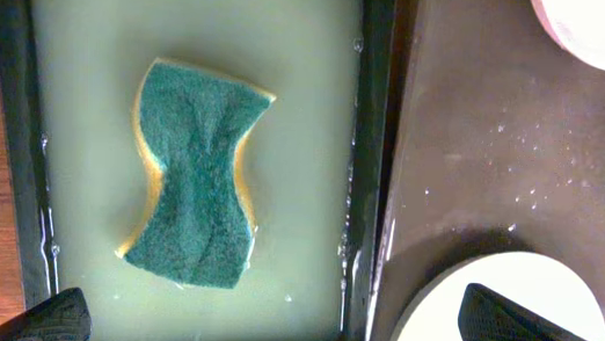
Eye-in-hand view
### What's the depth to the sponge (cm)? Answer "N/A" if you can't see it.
19.8 centimetres

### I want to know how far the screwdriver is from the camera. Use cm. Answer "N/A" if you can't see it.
N/A

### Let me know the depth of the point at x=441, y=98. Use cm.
26.0 centimetres

